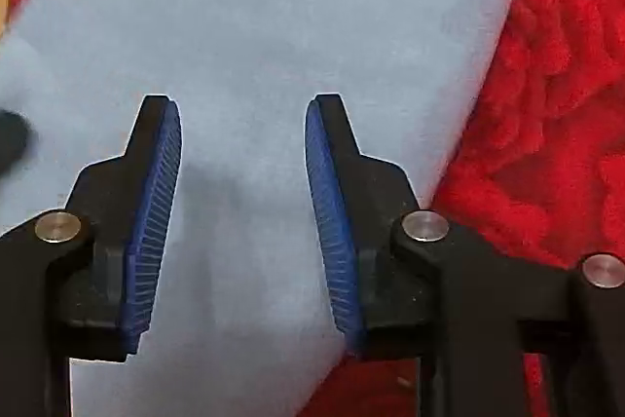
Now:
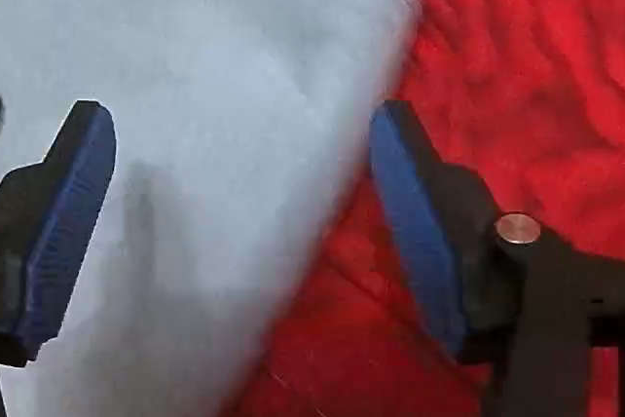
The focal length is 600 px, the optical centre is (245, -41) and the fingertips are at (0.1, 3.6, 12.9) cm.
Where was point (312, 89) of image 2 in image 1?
[424, 73]
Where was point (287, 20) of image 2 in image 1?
[411, 6]
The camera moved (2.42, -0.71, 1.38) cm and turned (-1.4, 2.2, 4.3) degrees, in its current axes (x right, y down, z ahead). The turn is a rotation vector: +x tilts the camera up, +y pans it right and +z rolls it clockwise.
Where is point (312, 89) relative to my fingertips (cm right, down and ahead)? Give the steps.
Match in image 1: (424, 73)
Lens distortion: small
Corrected for the turn = (424, 73) rotated by (1.4, -2.2, -4.3) degrees = (406, 44)
Disparity in x = 406 − 312 = 94 px
Pixels from centre = 406 − 245 = 161 px
Depth = (focal length × move right − pixels from centre × move ahead) ÷ disparity = (600 × 2.42 − 161 × 1.38) ÷ 94 = (1452 − 222.18) ÷ 94 = 1229.82 ÷ 94 = 13.1 cm
Right of the camera = (x − centre x) × depth ÷ focal length = (312 − 245) × 13.1 ÷ 600 = 1.5 cm
Down from the camera = (y − centre y) × depth ÷ focal length = (89 − (-41)) × 13.1 ÷ 600 = 2.8 cm
Offset = (right, down, depth) − fingertips = (1.5, 2.8, 13.1) − (0.1, 3.6, 12.9) = (1.4, -0.8, 0.2) cm
Between the fingers? yes
